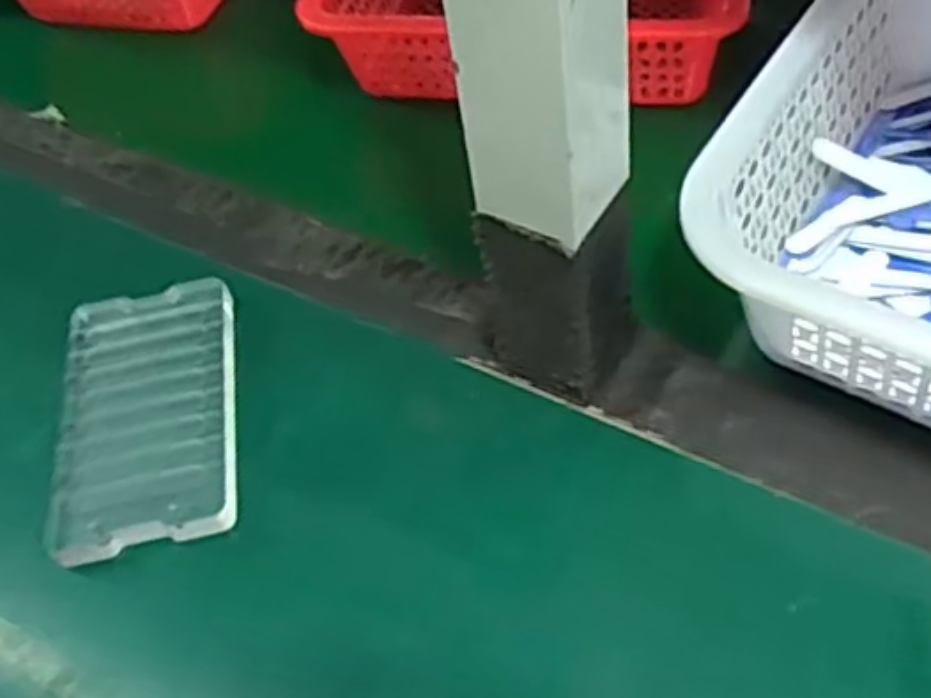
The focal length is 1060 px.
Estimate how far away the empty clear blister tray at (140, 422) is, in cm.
43.3
